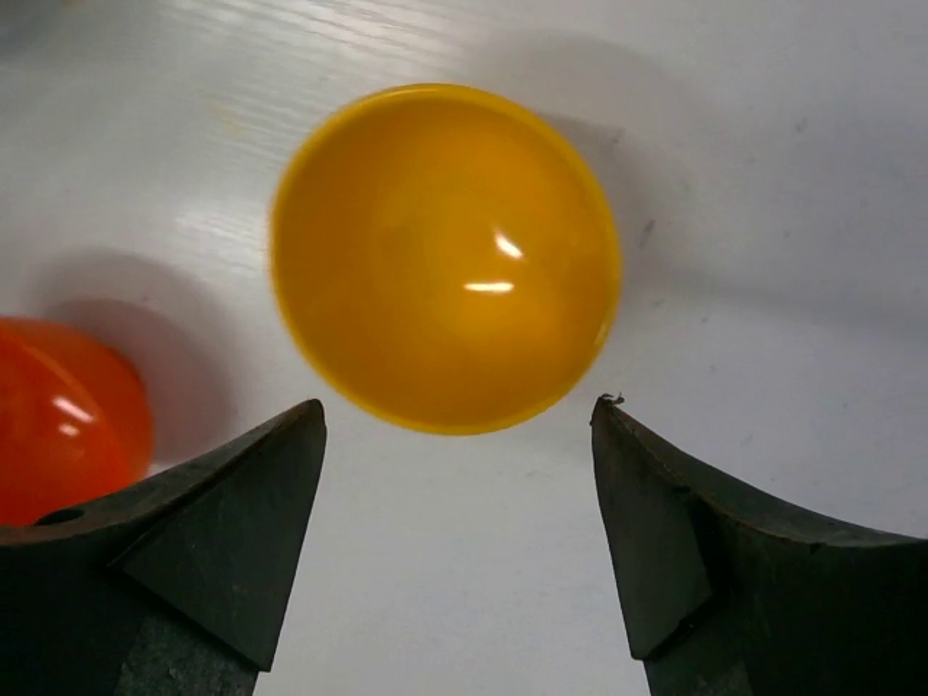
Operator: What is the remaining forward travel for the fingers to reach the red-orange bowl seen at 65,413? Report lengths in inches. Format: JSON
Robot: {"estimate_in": 2.6}
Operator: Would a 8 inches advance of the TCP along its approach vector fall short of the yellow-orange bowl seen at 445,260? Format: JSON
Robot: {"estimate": false}
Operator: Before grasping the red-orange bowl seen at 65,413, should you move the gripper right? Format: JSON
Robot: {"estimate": false}
